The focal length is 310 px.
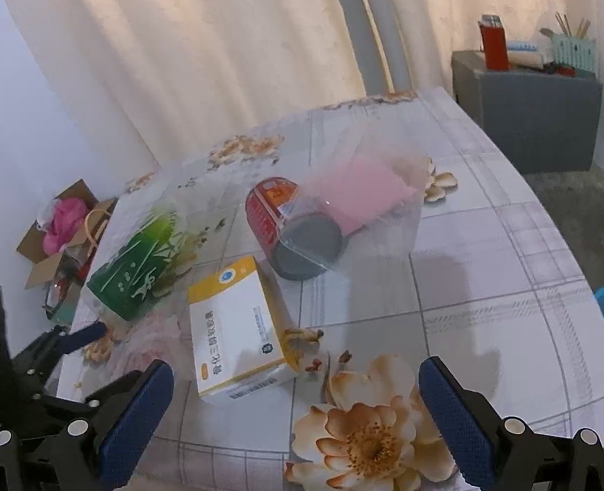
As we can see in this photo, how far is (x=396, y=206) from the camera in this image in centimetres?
29.6

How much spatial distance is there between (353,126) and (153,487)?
512mm

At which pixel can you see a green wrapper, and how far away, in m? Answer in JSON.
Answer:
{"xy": [136, 265], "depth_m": 0.296}

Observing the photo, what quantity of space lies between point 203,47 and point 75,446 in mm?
1219

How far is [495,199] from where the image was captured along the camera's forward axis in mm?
259

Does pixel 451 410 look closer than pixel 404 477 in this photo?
Yes

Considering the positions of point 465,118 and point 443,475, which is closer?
point 443,475

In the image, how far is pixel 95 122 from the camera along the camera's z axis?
0.962m

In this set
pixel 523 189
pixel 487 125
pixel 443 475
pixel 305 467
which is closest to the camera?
pixel 443 475

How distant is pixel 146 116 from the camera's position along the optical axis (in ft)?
3.676

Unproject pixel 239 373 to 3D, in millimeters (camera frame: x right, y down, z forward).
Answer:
(-42, 85, 188)

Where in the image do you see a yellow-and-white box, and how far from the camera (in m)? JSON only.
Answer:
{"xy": [235, 330], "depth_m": 0.214}

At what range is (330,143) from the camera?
1.403ft

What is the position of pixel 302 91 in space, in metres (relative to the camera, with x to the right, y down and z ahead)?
(0.005, -0.577, 1.032)

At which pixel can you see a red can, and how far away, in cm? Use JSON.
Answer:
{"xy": [283, 221], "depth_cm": 23.0}

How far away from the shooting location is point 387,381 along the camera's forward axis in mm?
182

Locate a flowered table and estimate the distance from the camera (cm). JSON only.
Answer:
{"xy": [512, 271], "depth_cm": 20.3}

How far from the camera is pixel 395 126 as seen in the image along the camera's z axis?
407mm

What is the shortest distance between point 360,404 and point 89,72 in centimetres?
144.7

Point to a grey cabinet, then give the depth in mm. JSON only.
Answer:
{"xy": [532, 112], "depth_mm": 709}

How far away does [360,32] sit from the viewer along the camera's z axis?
0.858 m

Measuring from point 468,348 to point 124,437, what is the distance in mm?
202
